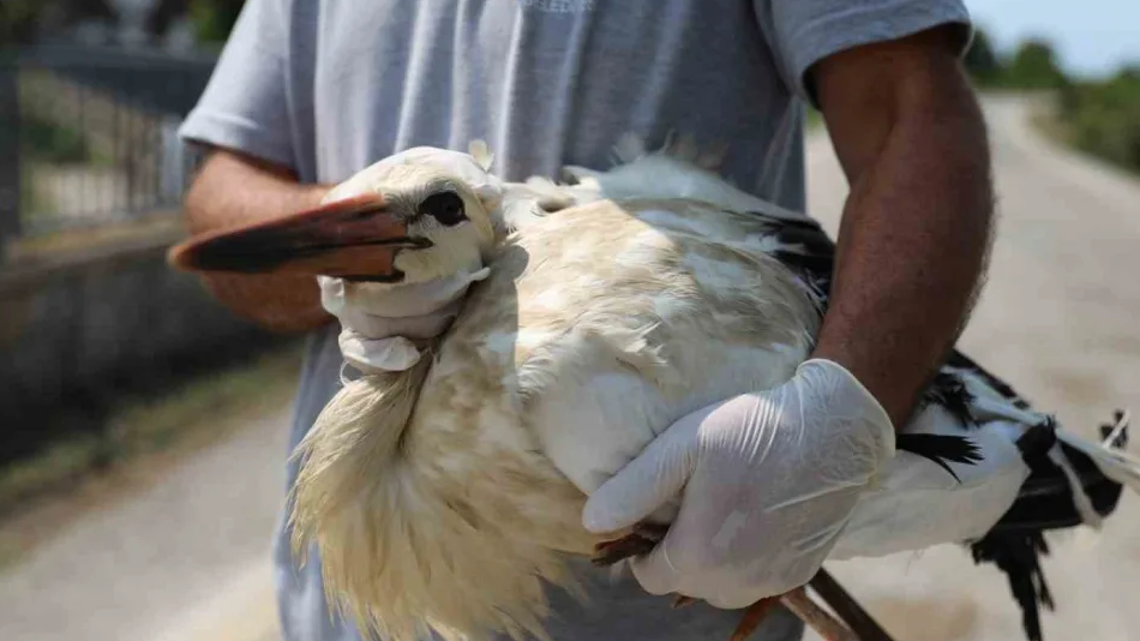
### How wide does the hand have to open to take the white latex glove at pixel (750, 489)?
9.3 cm.

### Tell me the distance from the viewpoint to the white stork.
89.4 cm.

